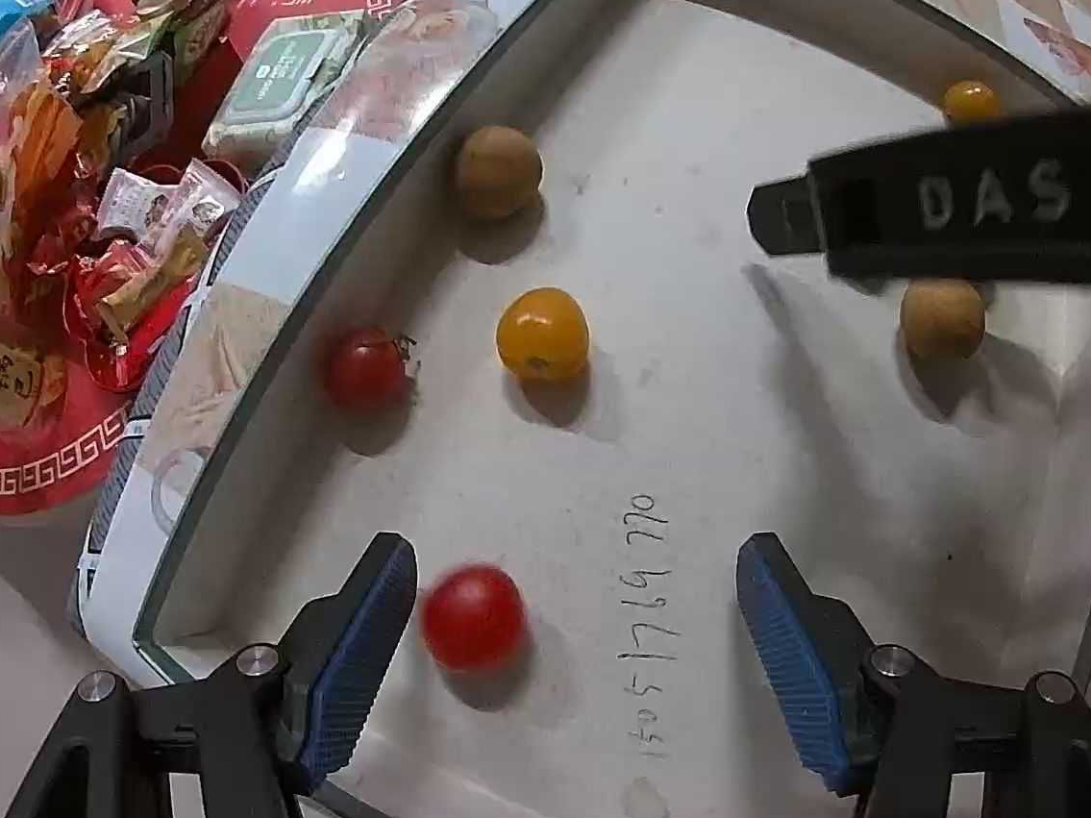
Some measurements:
If one sentence says the shallow white tray near 754,392 is not left of centre and another says the shallow white tray near 754,392 is not right of centre, which sentence is correct, the first or the second?
Answer: The first
Reading the photo row by row from the top, which of the yellow tomato near 540,335 or the red cherry tomato near 471,613 would you reach first?
Answer: The yellow tomato
